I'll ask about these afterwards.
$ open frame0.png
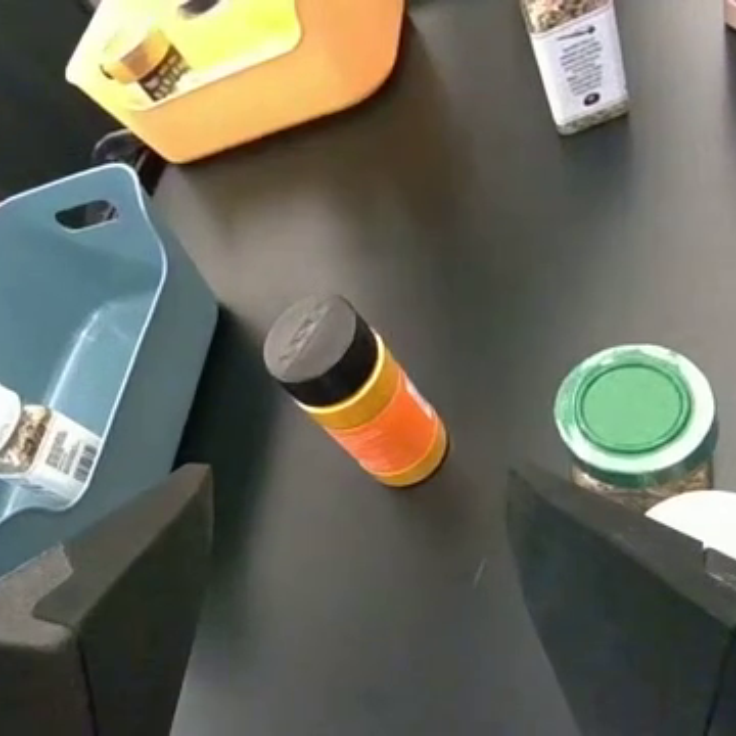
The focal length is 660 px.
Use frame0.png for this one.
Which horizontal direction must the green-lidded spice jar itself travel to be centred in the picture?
Left
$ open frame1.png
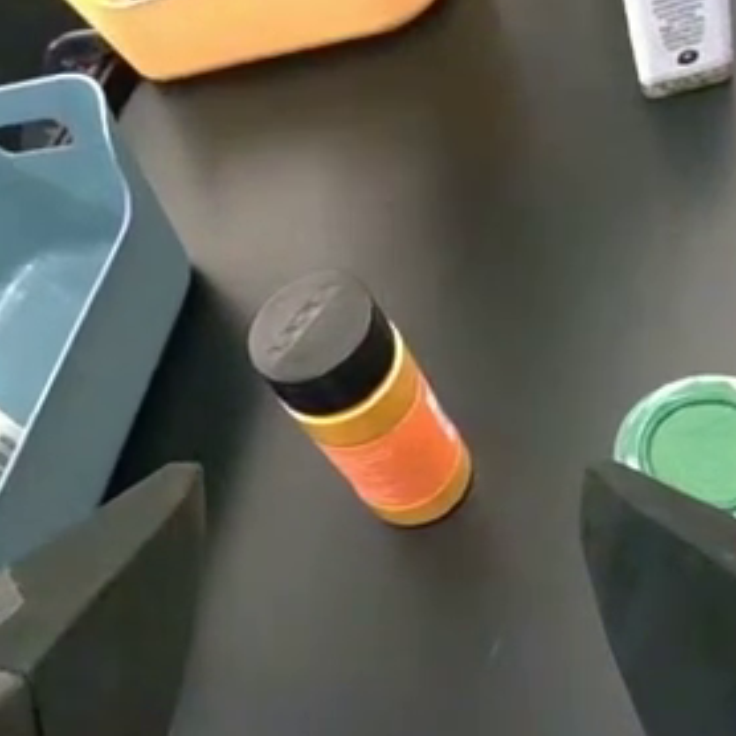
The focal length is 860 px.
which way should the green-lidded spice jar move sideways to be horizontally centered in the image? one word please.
Left
